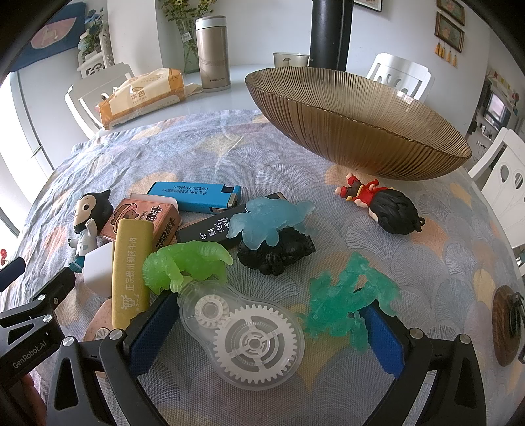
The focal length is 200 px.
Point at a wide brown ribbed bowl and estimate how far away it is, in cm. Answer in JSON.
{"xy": [356, 122], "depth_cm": 9.5}
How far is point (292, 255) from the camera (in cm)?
10.1
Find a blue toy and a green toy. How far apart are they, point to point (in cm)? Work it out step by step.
Blue toy: at (266, 216), depth ≈ 10.5 cm
Green toy: at (203, 259), depth ≈ 9.6 cm
Gap across the image ≈ 3.8 cm
Depth gap = 10.5 - 9.6 = 0.9 cm
Distance = √(gap across the image² + depth gap²) = √(3.8² + 0.9²) = 3.9 cm
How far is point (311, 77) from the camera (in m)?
0.230
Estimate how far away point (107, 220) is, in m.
0.122
